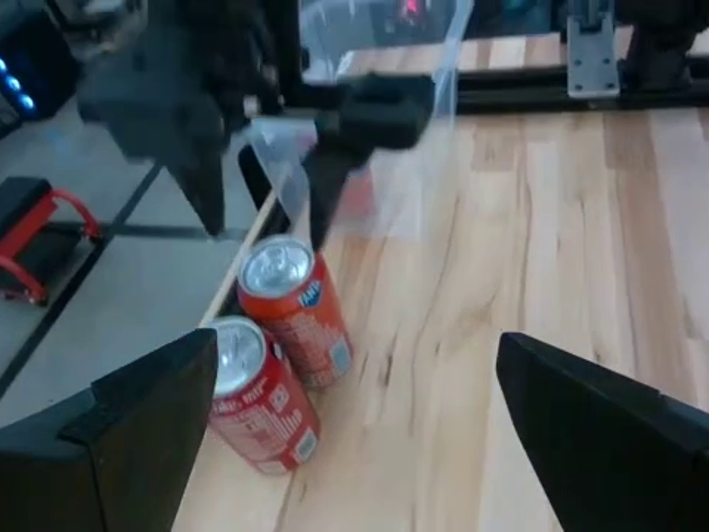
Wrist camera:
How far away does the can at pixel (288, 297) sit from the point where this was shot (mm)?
312 millimetres.
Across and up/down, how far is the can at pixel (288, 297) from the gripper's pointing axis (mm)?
Left by 30 millimetres, down by 68 millimetres.
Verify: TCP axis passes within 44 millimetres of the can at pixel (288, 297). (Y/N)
N.
